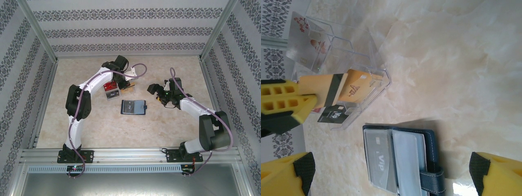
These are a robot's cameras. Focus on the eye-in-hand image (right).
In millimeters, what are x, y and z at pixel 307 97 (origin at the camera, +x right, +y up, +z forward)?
(-105, 3, 199)

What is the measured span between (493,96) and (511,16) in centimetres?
6.4

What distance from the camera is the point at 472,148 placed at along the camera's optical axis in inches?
6.11

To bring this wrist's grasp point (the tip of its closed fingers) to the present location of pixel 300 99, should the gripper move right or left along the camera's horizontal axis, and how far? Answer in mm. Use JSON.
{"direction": "left", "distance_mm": 111}

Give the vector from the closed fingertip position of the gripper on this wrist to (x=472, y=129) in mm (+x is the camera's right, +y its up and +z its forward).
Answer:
(77, 7, 61)

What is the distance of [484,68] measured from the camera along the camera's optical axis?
0.466ft

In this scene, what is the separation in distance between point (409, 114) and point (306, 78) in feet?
0.431

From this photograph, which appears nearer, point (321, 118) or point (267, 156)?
point (321, 118)

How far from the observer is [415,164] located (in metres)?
0.190

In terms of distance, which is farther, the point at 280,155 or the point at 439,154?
the point at 280,155

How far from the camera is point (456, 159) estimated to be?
16.8cm

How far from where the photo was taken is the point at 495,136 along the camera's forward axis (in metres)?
0.139

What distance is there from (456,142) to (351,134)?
0.762 feet

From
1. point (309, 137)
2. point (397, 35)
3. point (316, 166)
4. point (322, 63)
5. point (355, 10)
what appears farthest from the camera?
point (309, 137)

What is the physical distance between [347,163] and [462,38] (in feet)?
1.139

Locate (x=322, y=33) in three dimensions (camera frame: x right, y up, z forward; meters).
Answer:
(-0.093, 0.089, 0.214)

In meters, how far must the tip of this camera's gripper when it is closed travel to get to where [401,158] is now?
0.127

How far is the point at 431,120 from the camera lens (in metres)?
0.189

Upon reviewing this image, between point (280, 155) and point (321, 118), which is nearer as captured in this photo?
point (321, 118)

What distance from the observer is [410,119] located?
0.214 m

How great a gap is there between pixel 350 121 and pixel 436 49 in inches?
9.42

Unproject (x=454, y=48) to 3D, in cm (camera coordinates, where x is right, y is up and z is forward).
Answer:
(6.4, 5.2, 16.1)

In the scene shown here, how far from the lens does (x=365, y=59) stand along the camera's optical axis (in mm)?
281

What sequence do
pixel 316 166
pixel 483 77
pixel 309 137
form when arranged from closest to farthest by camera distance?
pixel 483 77 → pixel 316 166 → pixel 309 137

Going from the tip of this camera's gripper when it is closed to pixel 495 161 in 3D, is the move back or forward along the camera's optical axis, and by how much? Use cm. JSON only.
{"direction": "back", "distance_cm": 1.7}

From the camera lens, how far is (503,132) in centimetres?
13.5

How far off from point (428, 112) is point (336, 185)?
0.376 m
